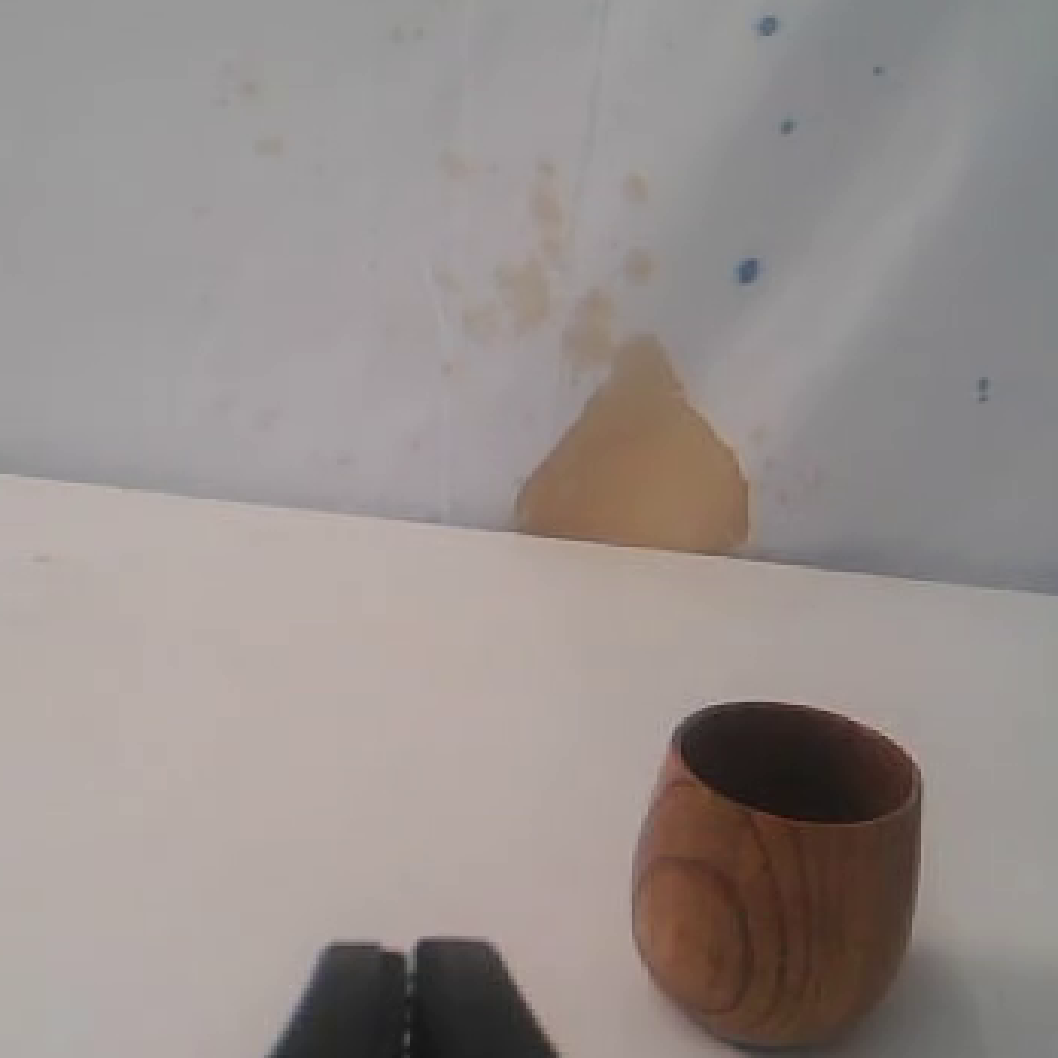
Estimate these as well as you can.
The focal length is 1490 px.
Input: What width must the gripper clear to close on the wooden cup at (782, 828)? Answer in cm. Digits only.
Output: 5.9
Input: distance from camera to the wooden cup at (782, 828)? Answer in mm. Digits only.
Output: 304
